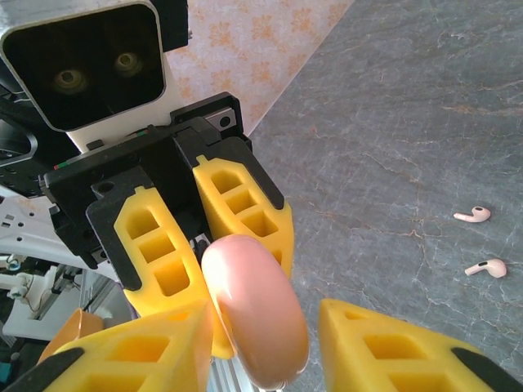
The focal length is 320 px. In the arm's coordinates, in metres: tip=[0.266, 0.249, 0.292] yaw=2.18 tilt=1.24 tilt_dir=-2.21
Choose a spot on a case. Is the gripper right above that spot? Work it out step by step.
Case: at (255, 314)
Spot straight below the gripper: (266, 313)
Gap right in the image ≈ 0.002 m
Gap up in the image ≈ -0.003 m
Image right, in the arm's axes = (cos(yaw), sin(yaw)) = (cos(2.18), sin(2.18)) = (-0.572, 0.820)
Image up, in the arm's axes = (-sin(yaw), cos(yaw)) = (-0.820, -0.572)
Move = gap right × image right + gap up × image up = 0.002 × (-0.572, 0.820) + (-0.003) × (-0.820, -0.572) = (0.001, 0.003) m
Target = tip + move = (0.266, 0.249) + (0.001, 0.003) = (0.267, 0.252) m
Distance to move = √(0.001² + 0.003²) = 0.003 m
Lined up (within 0.02 m)? 0.003 < 0.02, so yes
